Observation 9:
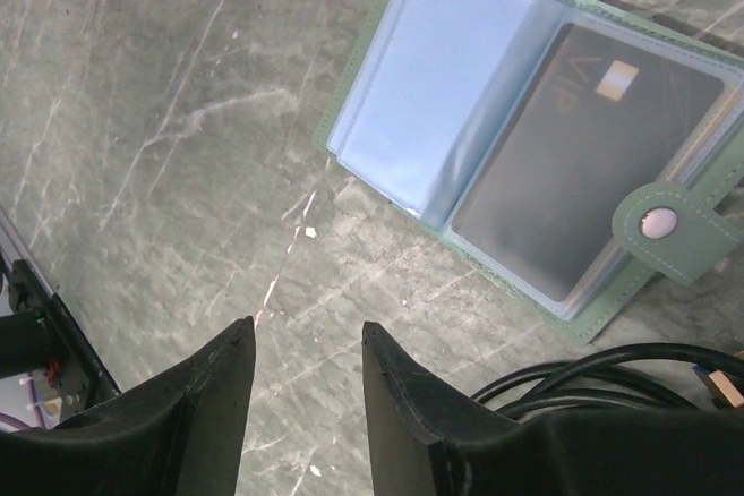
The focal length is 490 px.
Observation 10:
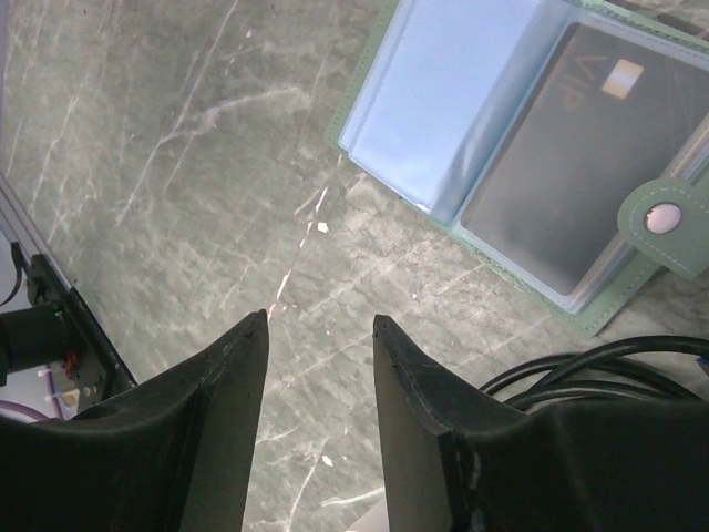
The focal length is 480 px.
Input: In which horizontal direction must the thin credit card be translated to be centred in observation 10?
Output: left
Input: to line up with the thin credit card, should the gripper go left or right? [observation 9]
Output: right
